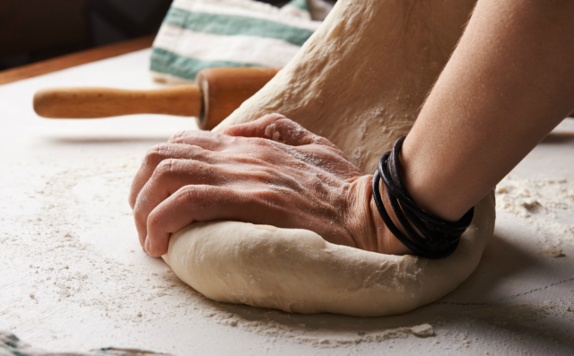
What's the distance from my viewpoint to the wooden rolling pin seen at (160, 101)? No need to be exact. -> 578 mm
